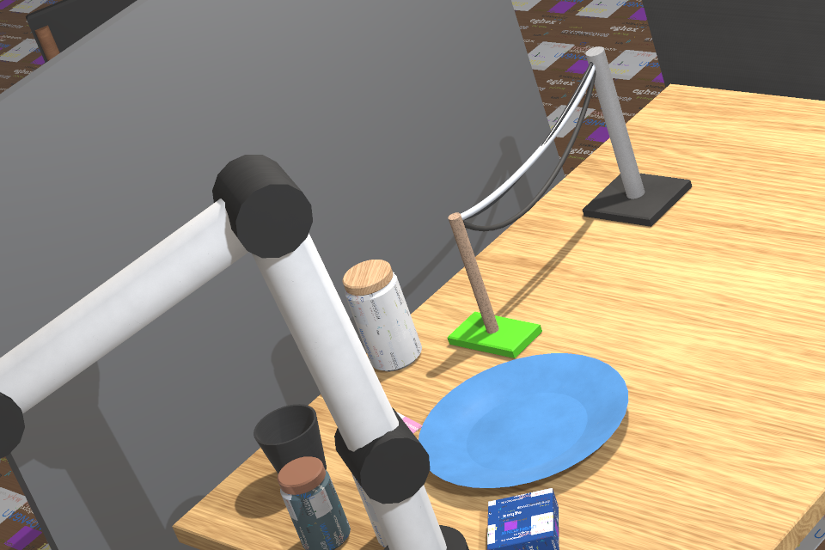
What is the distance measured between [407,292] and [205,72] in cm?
56.3

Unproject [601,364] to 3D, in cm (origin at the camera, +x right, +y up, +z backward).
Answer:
(23.6, -11.2, -267.8)

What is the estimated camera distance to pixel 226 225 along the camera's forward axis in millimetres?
2178

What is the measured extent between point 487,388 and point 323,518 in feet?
1.032

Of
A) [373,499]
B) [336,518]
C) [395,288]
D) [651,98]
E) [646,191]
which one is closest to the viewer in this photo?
[373,499]

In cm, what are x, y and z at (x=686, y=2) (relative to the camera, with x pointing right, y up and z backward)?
(40.8, 40.6, -319.0)

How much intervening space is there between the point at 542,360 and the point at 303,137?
0.644m

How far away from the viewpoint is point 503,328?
283.3 cm

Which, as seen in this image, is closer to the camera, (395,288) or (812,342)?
(812,342)

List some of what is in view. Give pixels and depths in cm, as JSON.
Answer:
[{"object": "cup", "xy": [290, 435], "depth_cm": 272.2}, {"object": "jar", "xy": [313, 504], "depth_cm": 251.7}]

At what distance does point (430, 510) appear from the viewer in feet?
7.893

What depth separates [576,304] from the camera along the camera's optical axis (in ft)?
9.374

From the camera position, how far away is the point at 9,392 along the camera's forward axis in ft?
7.310

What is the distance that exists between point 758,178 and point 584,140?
6.270ft

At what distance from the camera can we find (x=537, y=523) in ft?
7.995

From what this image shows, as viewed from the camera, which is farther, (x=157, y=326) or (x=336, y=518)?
(x=157, y=326)

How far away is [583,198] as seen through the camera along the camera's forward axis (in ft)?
10.139

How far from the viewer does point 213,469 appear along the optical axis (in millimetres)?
3155
